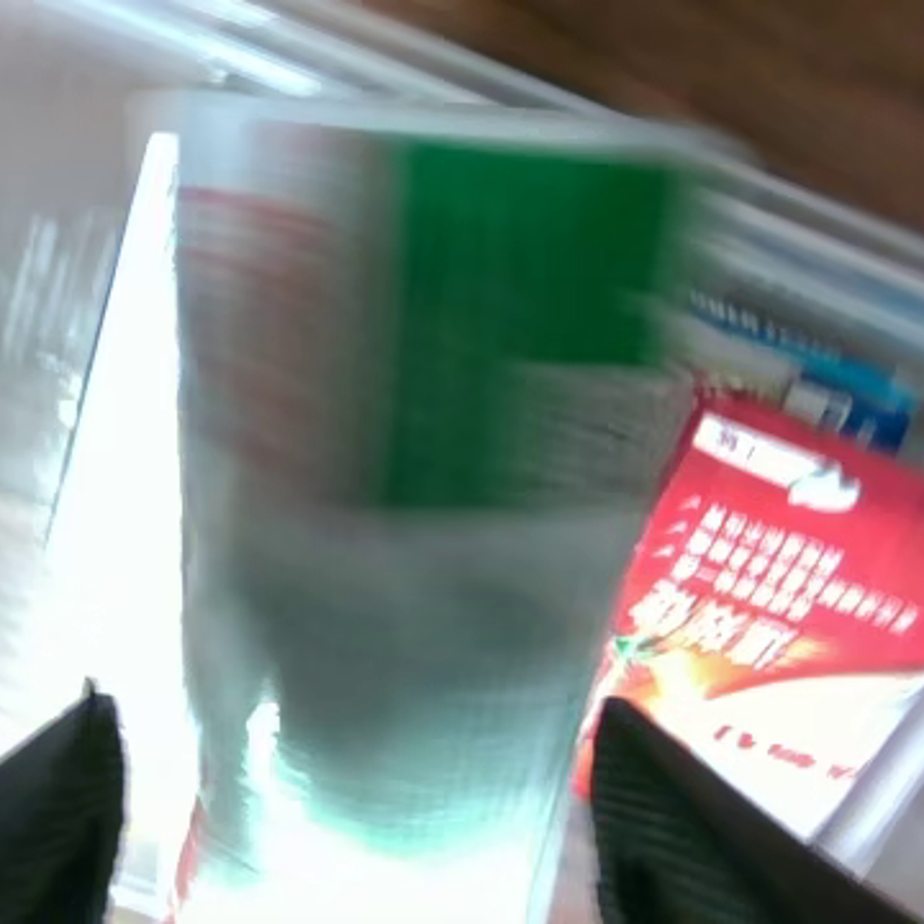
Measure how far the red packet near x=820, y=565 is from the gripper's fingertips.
About 9.8 centimeters straight-line.
